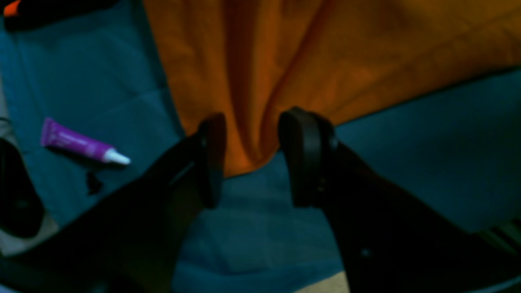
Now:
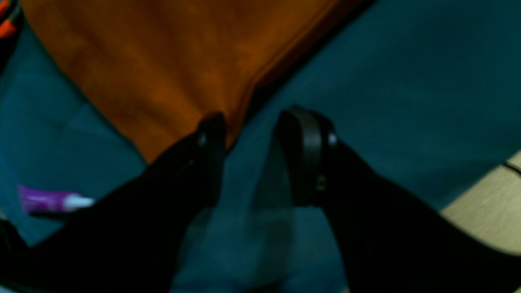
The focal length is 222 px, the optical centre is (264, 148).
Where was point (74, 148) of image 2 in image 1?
[132, 114]
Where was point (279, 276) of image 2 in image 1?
[253, 272]
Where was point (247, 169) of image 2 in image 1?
[269, 187]
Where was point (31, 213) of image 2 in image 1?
[51, 147]
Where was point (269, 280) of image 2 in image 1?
[244, 272]
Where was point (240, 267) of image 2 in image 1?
[226, 256]
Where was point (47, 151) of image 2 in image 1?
[102, 105]
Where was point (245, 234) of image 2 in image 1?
[243, 232]
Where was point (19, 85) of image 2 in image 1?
[109, 44]
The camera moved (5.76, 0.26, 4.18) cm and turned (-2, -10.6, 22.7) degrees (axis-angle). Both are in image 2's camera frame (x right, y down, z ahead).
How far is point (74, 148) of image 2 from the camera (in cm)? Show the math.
Same point in image 1: (132, 114)
Lens distortion: small
Corrected for the turn = (132, 114) rotated by (2, 10.6, -22.7) degrees = (178, 151)
Shift in x = 178 − 74 = 104 px
Pixels from centre = 178 − 264 = -86 px
Depth = (focal length × move right − pixels from centre × move ahead) ÷ shift = (222 × 5.76 − (-86) × 4.18) ÷ 104 = (1278.72 − (-359.48)) ÷ 104 = 1638.2 ÷ 104 = 15.8 cm
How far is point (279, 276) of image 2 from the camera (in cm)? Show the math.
Same point in image 1: (253, 272)
Lens distortion: small
Corrected for the turn = (253, 272) rotated by (2, 10.6, -22.7) degrees = (341, 252)
Shift in x = 341 − 279 = 62 px
Pixels from centre = 341 − 264 = 77 px
Depth = (focal length × move right − pixels from centre × move ahead) ÷ shift = (222 × 5.76 − 77 × 4.18) ÷ 62 = (1278.72 − 321.86) ÷ 62 = 956.86 ÷ 62 = 15.4 cm
